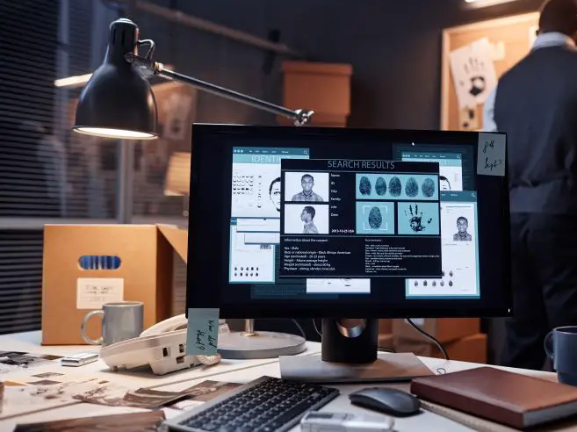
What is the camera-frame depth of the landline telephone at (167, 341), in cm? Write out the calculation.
Edge pixels: (100, 350), (219, 358)
Actual span across the line of sight ≈ 21.1 cm
Span in the image = √((219 − 100)² + (358 − 350)²) = 119 px
Focal length ≈ 630 px
Depth = focal length × actual span / span in the image = 630 × 21.1 / 119 = 111.7 cm
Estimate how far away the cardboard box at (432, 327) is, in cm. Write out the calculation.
Edge pixels: (391, 330), (479, 330)
Actual span across the line of sight ≈ 38.2 cm
Span in the image = 479 − 391 = 88 px
Depth = focal length × actual span / span in the image = 630 × 38.2 / 88 = 273.5 cm
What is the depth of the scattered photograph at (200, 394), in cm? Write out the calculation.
Edge pixels: (167, 407), (242, 383)
Actual span across the line of sight ≈ 12.3 cm
Span in the image = √((242 − 167)² + (407 − 383)²) = 79 px
Depth = focal length × actual span / span in the image = 630 × 12.3 / 79 = 98.1 cm
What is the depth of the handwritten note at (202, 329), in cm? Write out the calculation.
Edge pixels: (204, 308), (201, 355)
Actual span across the line of sight ≈ 7.9 cm
Span in the image = √((204 − 201)² + (355 − 308)²) = 47 px
Depth = focal length × actual span / span in the image = 630 × 7.9 / 47 = 105.9 cm
